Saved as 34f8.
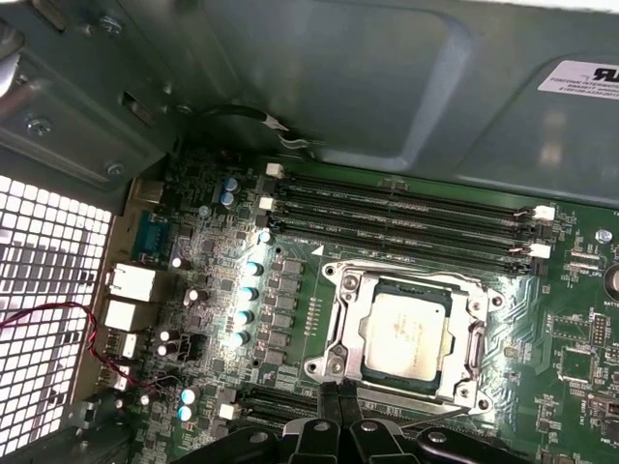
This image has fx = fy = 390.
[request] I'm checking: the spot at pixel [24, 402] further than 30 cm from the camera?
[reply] no
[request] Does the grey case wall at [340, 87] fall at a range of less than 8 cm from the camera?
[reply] no
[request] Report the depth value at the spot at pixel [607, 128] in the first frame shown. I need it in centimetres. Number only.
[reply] 14
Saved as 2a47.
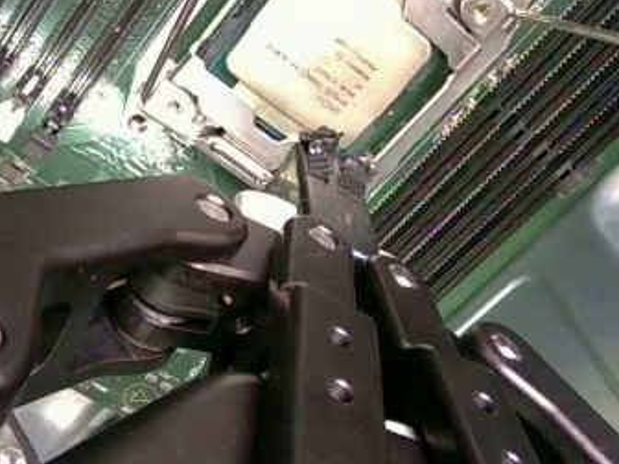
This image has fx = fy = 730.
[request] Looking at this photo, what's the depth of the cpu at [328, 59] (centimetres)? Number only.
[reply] 19
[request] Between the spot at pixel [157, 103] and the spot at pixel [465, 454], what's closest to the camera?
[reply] spot at pixel [465, 454]
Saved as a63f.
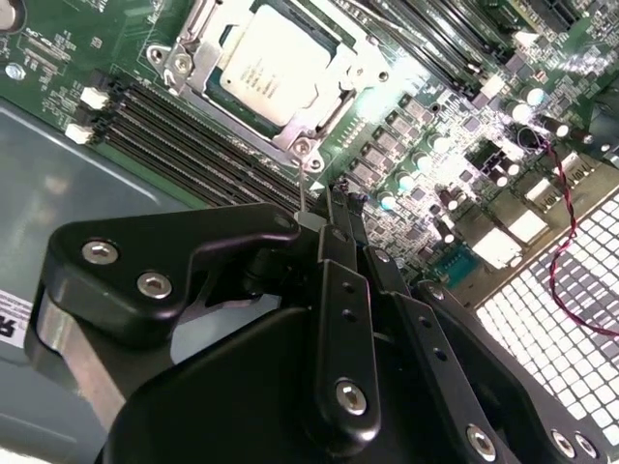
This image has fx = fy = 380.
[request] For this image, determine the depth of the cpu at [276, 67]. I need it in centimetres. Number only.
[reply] 18
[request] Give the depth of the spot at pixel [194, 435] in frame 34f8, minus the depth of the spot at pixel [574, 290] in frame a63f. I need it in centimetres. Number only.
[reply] 4
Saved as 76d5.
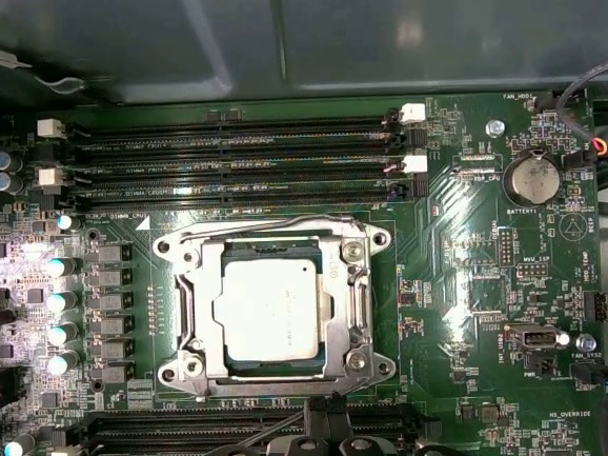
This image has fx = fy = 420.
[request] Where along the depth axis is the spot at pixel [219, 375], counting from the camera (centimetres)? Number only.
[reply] 17
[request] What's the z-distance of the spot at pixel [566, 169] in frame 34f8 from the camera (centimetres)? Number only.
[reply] 18
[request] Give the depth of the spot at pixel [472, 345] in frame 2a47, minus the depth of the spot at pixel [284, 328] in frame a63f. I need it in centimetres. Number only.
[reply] 4
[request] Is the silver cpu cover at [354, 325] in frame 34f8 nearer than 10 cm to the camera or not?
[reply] no
